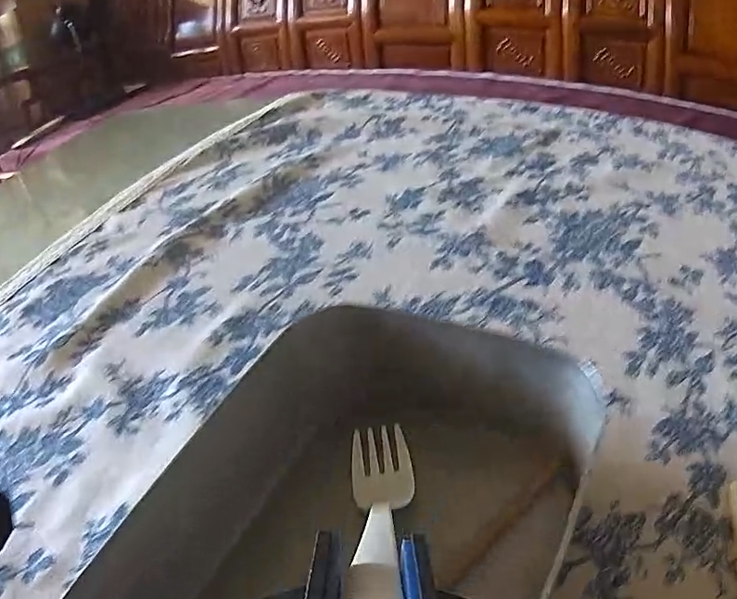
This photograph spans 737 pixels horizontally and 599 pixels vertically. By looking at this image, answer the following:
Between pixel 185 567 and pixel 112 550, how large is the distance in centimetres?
3.7

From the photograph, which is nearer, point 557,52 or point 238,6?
point 557,52

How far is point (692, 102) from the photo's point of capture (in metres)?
1.005

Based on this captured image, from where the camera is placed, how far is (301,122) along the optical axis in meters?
0.605

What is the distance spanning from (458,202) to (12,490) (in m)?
0.343

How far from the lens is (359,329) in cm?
23.0

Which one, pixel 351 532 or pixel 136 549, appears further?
pixel 351 532

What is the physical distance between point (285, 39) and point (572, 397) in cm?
149.9

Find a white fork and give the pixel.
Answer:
(380, 478)

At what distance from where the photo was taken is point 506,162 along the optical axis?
18.50 inches

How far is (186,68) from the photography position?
1639 mm

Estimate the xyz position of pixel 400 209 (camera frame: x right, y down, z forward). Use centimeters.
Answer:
(2.3, -6.6, 41.4)

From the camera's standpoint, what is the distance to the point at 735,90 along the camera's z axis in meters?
0.958

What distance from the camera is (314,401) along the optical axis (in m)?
0.235

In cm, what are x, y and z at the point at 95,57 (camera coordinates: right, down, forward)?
(-85.4, -81.7, 157.1)

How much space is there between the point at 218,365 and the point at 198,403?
2.9 centimetres

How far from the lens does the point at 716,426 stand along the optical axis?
220 millimetres

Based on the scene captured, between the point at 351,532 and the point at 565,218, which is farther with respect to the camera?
the point at 565,218
